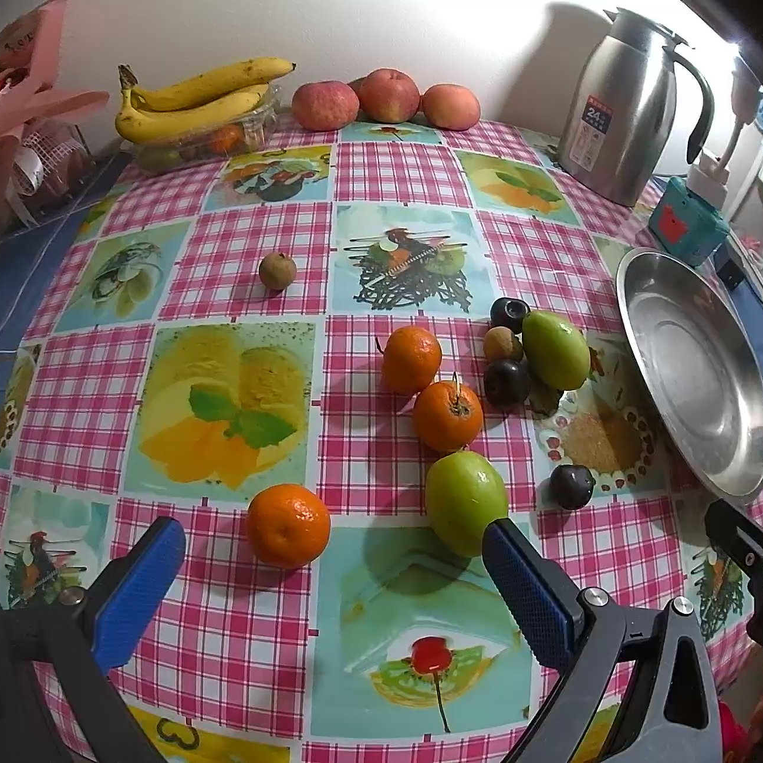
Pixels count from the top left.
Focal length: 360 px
**Rotate the picture 90 degrees clockwise. Does the orange at (287, 520) end up above or below the green fruit at (466, 496)?
A. above B. below**
A. above

**Sweeping across the image from its left edge, which of the orange at (287, 520) or the green fruit at (466, 496) would the gripper draw level with first?
A. the green fruit B. the orange**
B. the orange

**For an observer way out past the orange at (287, 520) and the small brown fruit at (277, 269), facing the camera, which would be the foreground object, the small brown fruit at (277, 269) or the orange at (287, 520)?
A. the small brown fruit B. the orange**
A. the small brown fruit

